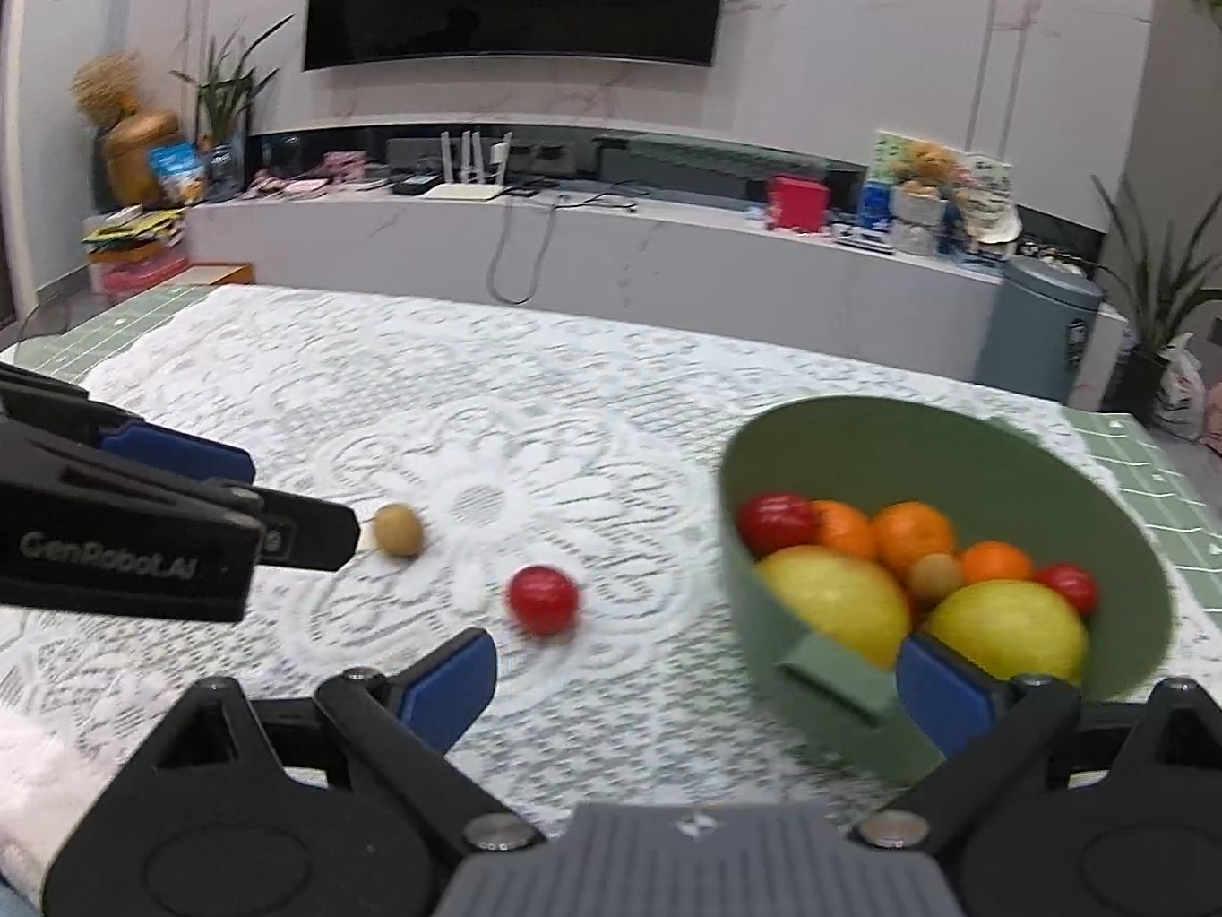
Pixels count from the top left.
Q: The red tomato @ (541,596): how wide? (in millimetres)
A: 30 millimetres.
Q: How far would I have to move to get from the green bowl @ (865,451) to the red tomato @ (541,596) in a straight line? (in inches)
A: 6.7 inches.
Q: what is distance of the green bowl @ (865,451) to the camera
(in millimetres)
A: 325 millimetres.
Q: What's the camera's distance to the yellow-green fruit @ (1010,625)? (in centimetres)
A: 23.2 centimetres.
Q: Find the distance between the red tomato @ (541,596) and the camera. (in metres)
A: 0.265 metres.
